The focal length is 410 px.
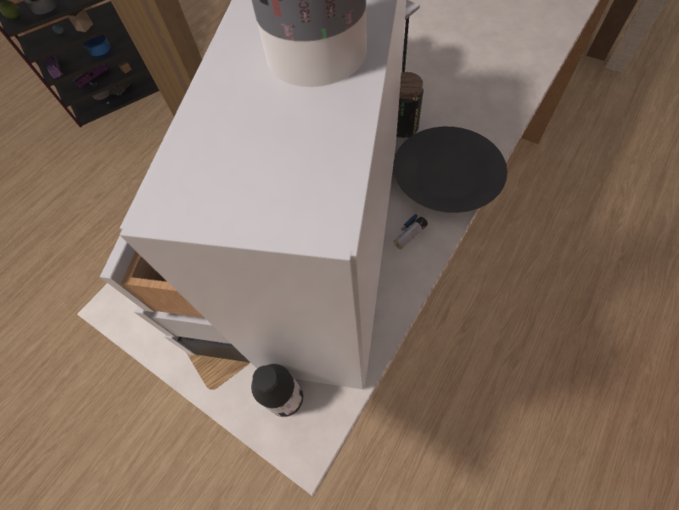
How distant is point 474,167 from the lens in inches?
31.64

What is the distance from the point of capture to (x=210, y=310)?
0.39 meters

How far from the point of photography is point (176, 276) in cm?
32.7

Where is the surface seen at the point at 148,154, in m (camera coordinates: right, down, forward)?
(-1.004, -0.528, 2.132)

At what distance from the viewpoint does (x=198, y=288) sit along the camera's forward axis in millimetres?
344

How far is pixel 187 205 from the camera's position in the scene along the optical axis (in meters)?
0.28

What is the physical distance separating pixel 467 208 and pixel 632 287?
50.31 inches

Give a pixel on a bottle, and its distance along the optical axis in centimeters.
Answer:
(277, 390), 51.1 centimeters

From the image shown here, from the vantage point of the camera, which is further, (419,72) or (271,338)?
(419,72)

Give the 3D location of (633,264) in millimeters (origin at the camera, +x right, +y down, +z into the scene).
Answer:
(1190, 40, 1645)

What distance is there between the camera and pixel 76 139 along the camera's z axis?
2.22m

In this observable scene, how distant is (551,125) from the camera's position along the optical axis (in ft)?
6.68

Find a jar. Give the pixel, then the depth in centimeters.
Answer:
[409, 104], 77.7 centimeters

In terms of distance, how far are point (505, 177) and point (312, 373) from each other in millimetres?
507

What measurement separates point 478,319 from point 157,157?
4.818ft

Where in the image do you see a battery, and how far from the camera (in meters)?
(410, 233), 0.722 meters

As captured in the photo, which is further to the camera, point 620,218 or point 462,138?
point 620,218

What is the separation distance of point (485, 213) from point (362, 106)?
5.313 feet

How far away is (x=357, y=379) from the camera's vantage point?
56.0 cm

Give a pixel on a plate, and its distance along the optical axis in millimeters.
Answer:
[450,169], 806 millimeters

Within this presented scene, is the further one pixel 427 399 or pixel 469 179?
pixel 427 399
